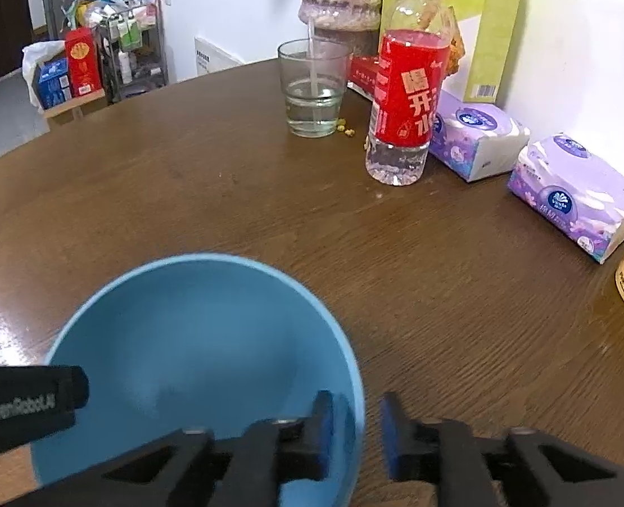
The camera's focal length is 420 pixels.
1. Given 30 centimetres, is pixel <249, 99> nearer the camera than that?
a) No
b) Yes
a
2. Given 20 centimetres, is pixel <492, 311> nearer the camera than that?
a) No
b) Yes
a
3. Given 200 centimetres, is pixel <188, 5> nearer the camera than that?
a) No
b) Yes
b
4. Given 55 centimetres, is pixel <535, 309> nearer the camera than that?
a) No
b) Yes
b
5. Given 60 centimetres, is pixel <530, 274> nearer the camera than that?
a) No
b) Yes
b
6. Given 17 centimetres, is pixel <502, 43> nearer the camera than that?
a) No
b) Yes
a
